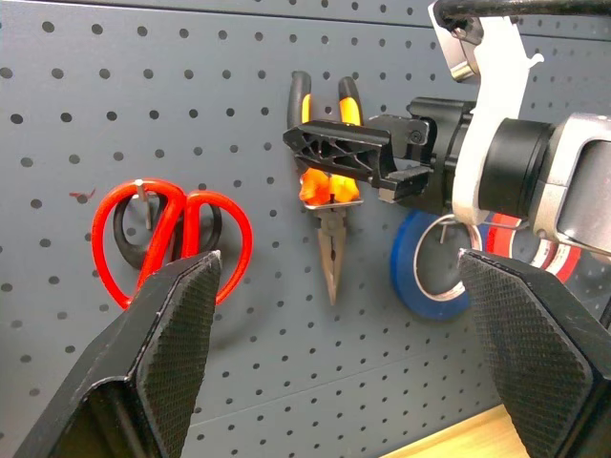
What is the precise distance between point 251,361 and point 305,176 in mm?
163

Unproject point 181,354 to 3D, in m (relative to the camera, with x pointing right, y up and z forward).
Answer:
(-0.025, -0.025, 0.075)

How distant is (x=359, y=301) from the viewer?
0.347m

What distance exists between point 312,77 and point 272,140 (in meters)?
0.057

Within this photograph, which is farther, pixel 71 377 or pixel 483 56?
pixel 483 56

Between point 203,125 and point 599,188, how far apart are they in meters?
0.226

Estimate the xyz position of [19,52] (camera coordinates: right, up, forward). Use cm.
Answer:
(-16.5, 10.4, 21.6)

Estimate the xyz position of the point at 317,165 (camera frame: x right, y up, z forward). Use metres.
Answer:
(0.008, 0.041, 0.234)

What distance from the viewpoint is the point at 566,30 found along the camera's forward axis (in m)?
0.379

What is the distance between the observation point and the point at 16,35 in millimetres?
214

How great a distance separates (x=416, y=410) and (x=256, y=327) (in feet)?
0.736

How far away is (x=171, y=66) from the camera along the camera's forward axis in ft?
0.811

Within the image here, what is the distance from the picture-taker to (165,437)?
0.068 metres

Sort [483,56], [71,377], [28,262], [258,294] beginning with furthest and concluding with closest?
[258,294] → [28,262] → [483,56] → [71,377]

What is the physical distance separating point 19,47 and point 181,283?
0.227 m

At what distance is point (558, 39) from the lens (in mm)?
377

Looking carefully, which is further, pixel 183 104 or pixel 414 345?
pixel 414 345

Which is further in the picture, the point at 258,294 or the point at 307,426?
the point at 307,426

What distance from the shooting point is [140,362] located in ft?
0.201

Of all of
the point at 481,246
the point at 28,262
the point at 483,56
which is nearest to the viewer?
the point at 483,56

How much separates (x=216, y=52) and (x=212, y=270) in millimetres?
208

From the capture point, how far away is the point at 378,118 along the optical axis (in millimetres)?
218

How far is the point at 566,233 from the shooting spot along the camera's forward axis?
0.513 ft
